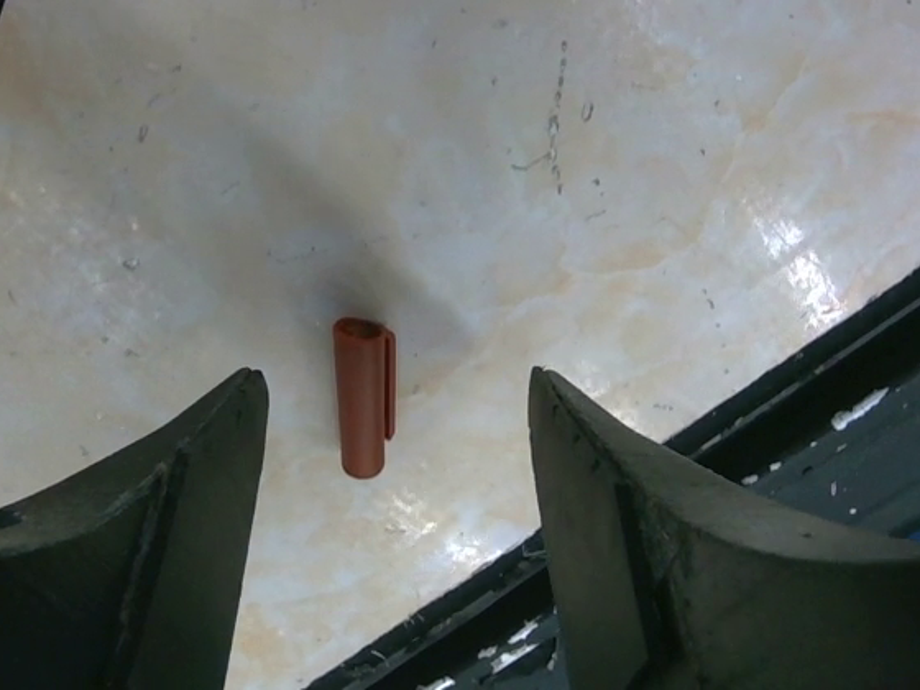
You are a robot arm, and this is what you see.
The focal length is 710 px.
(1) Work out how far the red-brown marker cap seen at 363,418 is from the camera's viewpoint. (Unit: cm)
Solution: Approx. 17.0 cm.
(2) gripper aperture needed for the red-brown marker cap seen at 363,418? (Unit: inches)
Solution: Approx. 0.6 in.
